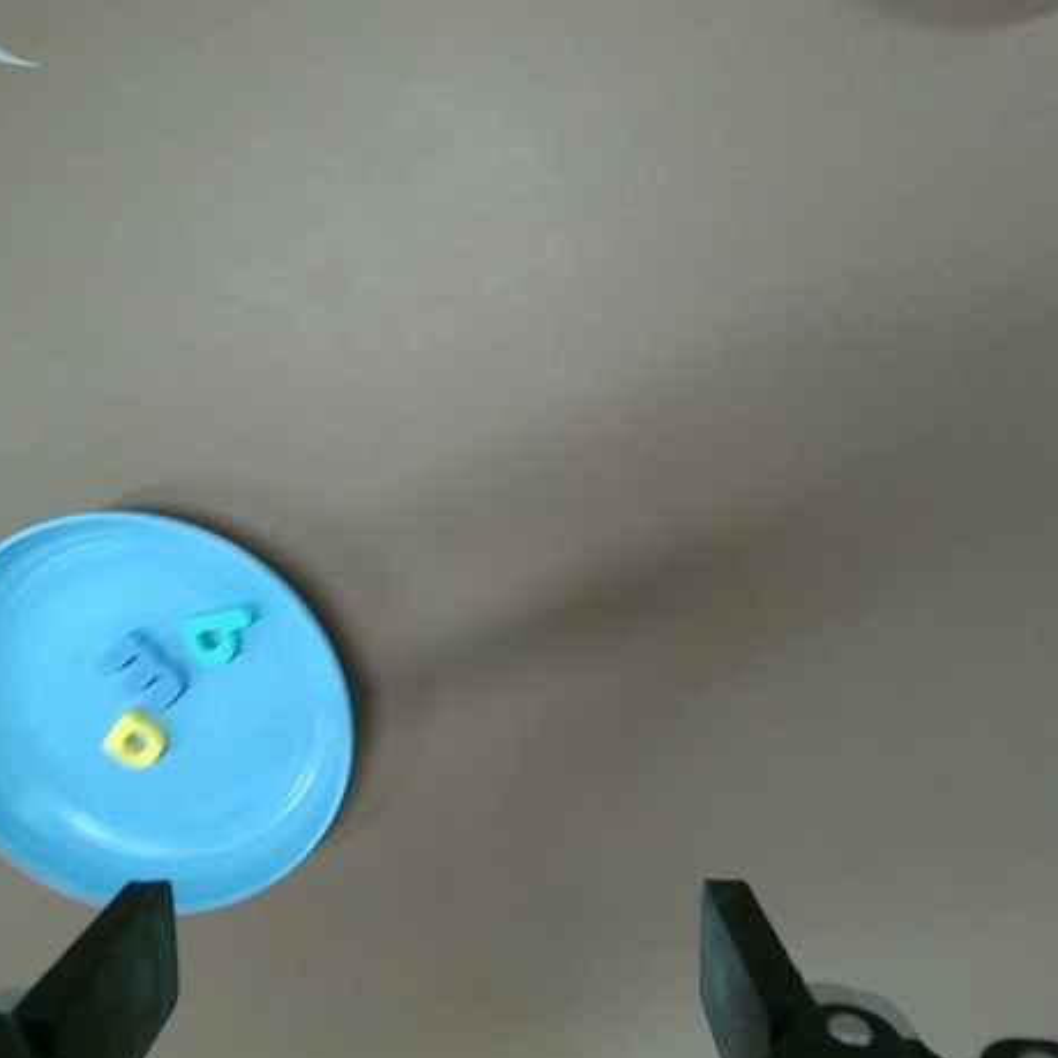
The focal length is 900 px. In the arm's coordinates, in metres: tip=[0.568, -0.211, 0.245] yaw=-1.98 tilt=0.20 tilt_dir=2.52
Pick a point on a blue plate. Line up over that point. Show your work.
Blue plate: at (21, 690)
Going straight down, the gripper lands at: (497, 547)
Offset right in the image ≈ -0.225 m
Offset up in the image ≈ -0.064 m
Image right, in the arm's axes = (cos(yaw), sin(yaw)) = (cos(-1.98), sin(-1.98)) = (-0.398, -0.917)
Image up, in the arm's axes = (-sin(yaw), cos(yaw)) = (0.917, -0.398)
Move = offset right × image right + offset up × image up = -0.225 × (-0.398, -0.917) + (-0.064) × (0.917, -0.398) = (0.031, 0.232) m
Target = tip + move = (0.568, -0.211) + (0.031, 0.232) = (0.599, 0.021) m
Distance to move = √(0.031² + 0.232²) = 0.234 m
Lined up before moving (within 0.02 m)? 0.234 ≥ 0.02, so no
